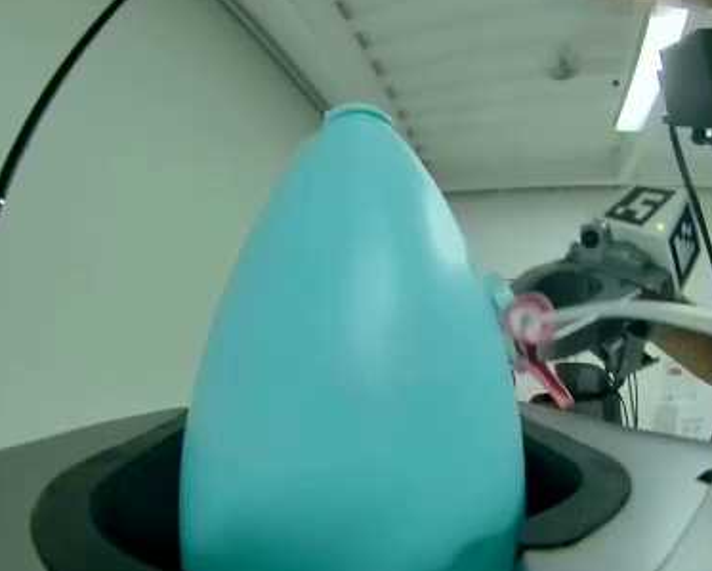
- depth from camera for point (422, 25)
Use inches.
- Around 50.9 in.
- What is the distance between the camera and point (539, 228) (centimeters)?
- It's about 241.4 cm away.
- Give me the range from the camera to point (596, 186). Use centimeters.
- Depth: 225.9 cm.
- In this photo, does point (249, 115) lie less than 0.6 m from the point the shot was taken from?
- Nope.
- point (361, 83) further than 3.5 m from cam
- Nope.
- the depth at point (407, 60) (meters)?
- Roughly 1.562 m from the viewpoint.
